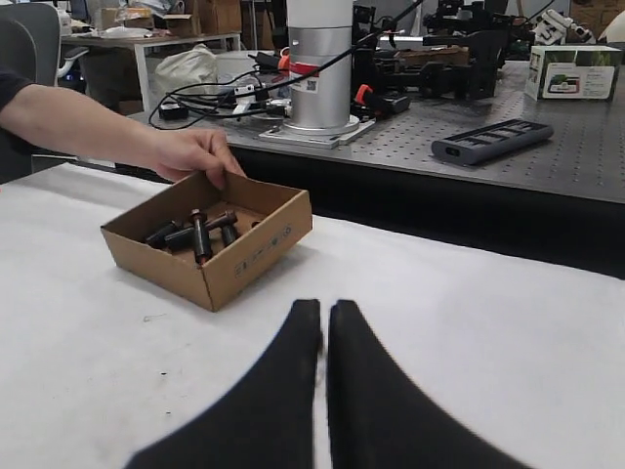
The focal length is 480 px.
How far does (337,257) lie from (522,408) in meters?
0.251

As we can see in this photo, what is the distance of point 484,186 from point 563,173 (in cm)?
10.3

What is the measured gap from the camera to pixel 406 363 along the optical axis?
0.382 m

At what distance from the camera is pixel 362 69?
863 millimetres

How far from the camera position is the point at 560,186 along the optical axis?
556mm

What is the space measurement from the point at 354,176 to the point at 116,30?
3.000 meters

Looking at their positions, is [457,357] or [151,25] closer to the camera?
[457,357]

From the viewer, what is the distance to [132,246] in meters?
0.452

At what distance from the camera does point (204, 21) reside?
3.360 meters

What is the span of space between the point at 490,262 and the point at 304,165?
0.281 metres

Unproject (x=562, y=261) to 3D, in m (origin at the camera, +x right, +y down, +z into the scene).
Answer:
(0.290, 0.055, 0.563)

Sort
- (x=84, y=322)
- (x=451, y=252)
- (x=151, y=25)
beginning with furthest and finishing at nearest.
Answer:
(x=151, y=25)
(x=451, y=252)
(x=84, y=322)

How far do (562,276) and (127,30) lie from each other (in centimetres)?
325.2

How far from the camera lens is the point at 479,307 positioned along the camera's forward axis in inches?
17.56

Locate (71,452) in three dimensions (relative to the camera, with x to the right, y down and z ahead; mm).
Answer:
(-159, 157, 316)

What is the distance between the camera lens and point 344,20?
634mm

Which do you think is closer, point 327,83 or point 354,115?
point 327,83

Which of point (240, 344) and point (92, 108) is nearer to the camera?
point (240, 344)

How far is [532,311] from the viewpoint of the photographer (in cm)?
43.7

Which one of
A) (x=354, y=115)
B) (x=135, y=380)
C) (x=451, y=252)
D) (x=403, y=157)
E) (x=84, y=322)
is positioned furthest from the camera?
(x=354, y=115)

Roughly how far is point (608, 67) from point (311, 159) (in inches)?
23.04

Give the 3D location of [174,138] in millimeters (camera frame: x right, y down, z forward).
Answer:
(-162, -87, 554)

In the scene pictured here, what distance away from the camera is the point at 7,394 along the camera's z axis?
36.7 cm
